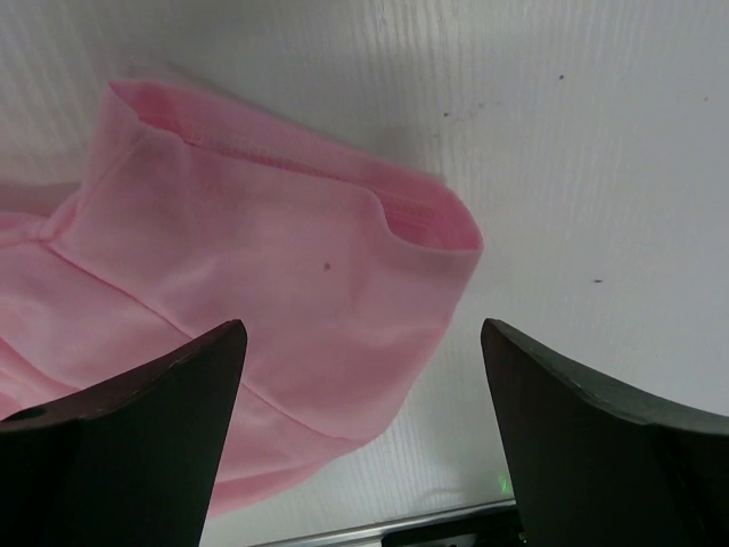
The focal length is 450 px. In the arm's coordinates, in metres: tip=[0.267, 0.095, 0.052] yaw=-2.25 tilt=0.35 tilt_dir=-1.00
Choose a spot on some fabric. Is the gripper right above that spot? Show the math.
Fabric: pixel (213, 213)
Going straight down, the gripper lands at: (351, 272)
Gap right in the image ≈ -0.050 m
Gap up in the image ≈ 0.029 m
Image right, in the arm's axes = (cos(yaw), sin(yaw)) = (cos(-2.25), sin(-2.25)) = (-0.628, -0.778)
Image up, in the arm's axes = (-sin(yaw), cos(yaw)) = (0.778, -0.628)
Move = gap right × image right + gap up × image up = -0.050 × (-0.628, -0.778) + 0.029 × (0.778, -0.628) = (0.054, 0.021) m
New position = tip + move = (0.267, 0.095) + (0.054, 0.021) = (0.321, 0.116) m
Length of the move = √(0.054² + 0.021²) = 0.058 m
Lined up (within 0.02 m)? 0.058 ≥ 0.02, so no
